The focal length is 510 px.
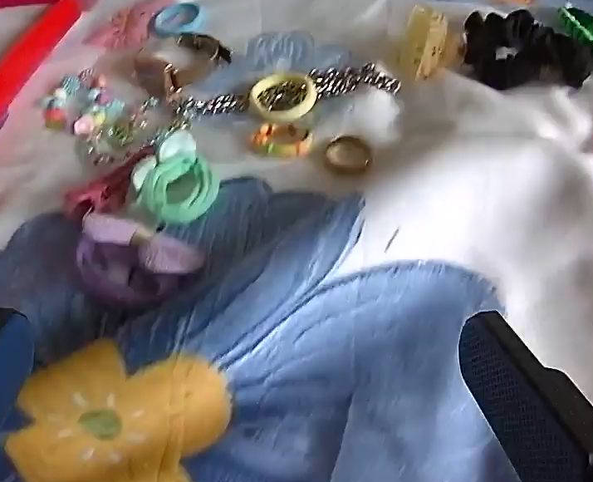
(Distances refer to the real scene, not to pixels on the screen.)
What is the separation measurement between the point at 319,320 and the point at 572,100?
202 mm

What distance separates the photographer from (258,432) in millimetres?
160

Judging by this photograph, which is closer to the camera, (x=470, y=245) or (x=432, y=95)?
(x=470, y=245)

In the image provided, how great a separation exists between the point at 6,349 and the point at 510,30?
304 mm

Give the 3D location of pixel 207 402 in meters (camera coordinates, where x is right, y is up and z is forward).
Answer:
(-0.028, -0.054, 0.163)

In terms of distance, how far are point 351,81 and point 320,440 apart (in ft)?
0.674

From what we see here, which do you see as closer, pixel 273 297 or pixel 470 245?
pixel 273 297

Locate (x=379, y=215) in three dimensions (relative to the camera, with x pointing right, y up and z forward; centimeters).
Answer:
(3.0, 0.9, 18.5)

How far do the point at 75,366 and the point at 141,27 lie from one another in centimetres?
29.6

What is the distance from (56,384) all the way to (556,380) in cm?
14.3

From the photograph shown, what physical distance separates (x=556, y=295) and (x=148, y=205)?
17.0cm

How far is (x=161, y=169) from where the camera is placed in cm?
22.1

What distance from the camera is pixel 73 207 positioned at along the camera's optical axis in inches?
9.06

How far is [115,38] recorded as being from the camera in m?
0.358

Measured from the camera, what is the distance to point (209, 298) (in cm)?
16.4

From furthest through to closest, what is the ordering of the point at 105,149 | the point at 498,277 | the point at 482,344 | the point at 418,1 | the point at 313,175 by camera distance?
the point at 418,1
the point at 105,149
the point at 313,175
the point at 498,277
the point at 482,344

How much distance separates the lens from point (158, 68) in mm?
300

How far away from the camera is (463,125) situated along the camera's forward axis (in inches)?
9.61

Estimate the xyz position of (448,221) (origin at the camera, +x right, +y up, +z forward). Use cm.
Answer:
(5.8, 0.6, 19.0)

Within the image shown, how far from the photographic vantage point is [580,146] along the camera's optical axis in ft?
0.786

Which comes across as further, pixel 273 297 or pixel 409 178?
pixel 409 178

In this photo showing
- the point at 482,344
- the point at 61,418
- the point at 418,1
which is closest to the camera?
the point at 482,344

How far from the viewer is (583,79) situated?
0.253 m
